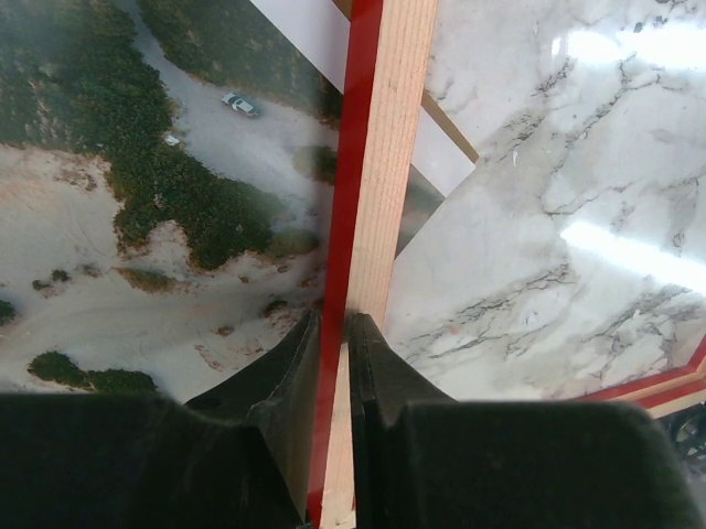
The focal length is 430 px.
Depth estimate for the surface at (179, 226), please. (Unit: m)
Around 0.129 metres.
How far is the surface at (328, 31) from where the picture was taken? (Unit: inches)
Around 4.7 inches.
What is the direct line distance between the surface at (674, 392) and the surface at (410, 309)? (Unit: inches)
Around 10.8 inches.
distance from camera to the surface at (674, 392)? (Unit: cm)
Around 33.1 centimetres.
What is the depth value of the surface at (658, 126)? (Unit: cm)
Around 20.0 centimetres.
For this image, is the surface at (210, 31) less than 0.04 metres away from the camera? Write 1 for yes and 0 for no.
0
